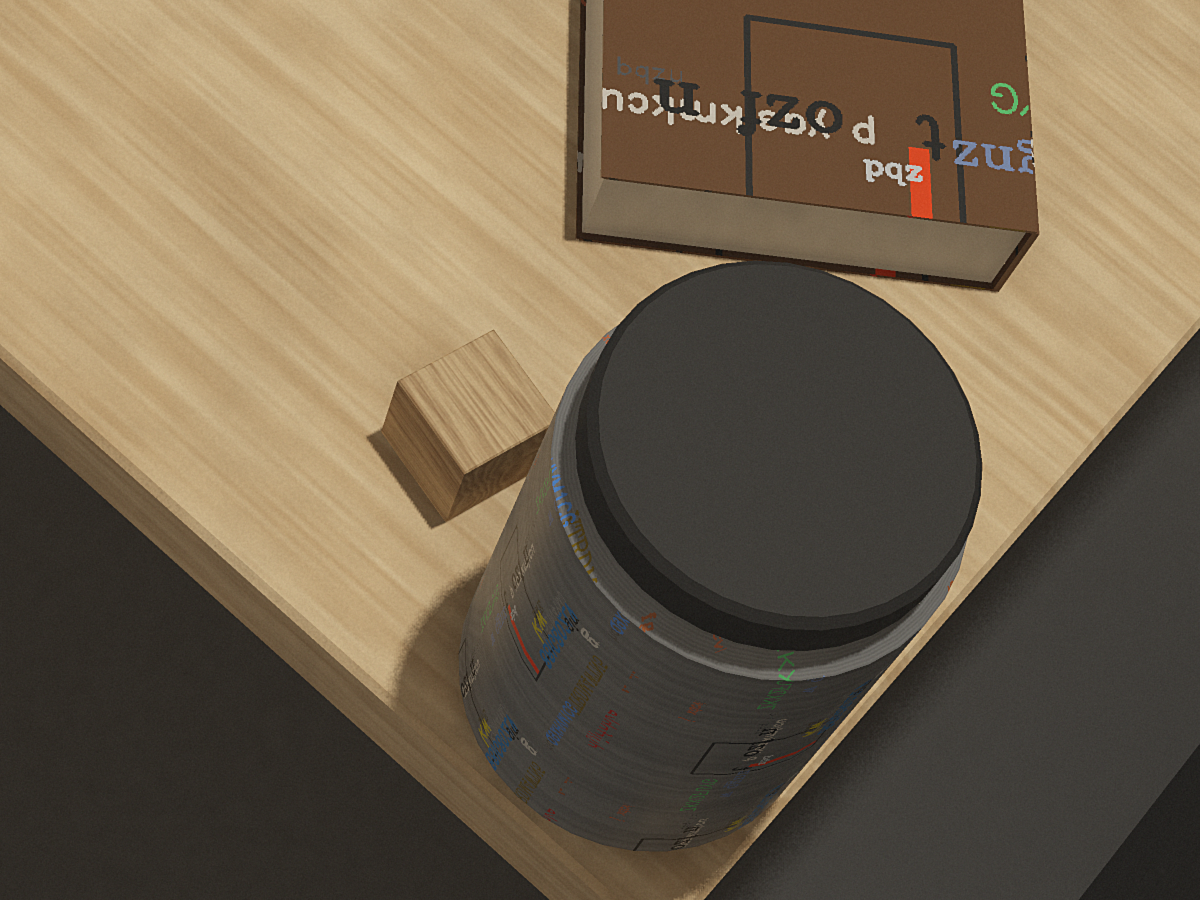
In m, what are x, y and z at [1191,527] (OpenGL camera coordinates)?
(0.391, -0.051, -1.766)

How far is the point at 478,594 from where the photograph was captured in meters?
0.626

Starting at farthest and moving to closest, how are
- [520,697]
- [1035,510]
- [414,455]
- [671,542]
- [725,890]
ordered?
1. [725,890]
2. [1035,510]
3. [414,455]
4. [520,697]
5. [671,542]

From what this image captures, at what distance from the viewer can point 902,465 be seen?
0.537m

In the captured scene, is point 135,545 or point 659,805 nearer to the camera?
point 659,805

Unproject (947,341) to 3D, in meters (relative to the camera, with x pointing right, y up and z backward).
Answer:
(0.094, 0.029, -0.720)

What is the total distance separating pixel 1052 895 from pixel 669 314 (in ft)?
3.802

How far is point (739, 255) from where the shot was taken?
71.6 cm

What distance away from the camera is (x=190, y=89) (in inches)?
27.70

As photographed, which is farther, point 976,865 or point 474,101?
point 976,865

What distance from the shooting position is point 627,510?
1.703ft

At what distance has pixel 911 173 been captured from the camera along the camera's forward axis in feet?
2.302

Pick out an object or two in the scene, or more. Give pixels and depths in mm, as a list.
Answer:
- jar [717,553]: 519 mm

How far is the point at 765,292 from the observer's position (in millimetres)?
548

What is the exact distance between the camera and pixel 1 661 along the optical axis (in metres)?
1.551

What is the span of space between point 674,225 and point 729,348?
0.170 m

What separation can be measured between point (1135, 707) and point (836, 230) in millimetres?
1053

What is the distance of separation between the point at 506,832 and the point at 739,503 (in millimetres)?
154
